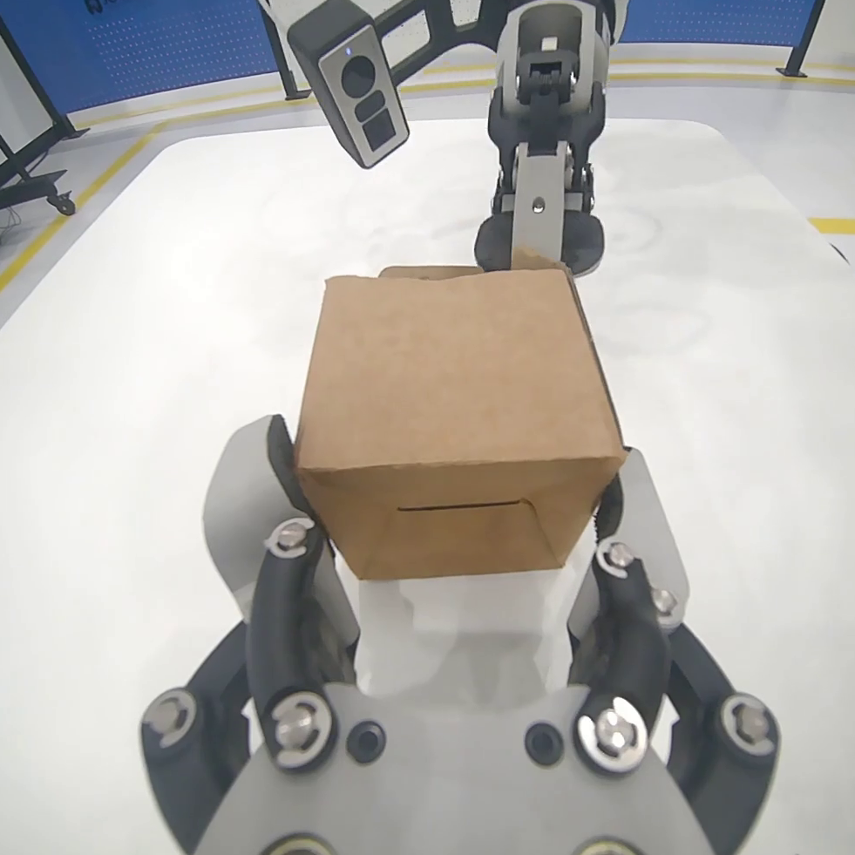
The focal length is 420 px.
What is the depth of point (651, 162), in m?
0.370
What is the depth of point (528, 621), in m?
0.153
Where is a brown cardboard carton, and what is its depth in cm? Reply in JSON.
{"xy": [459, 440], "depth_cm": 10.1}
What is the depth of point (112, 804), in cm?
12.2
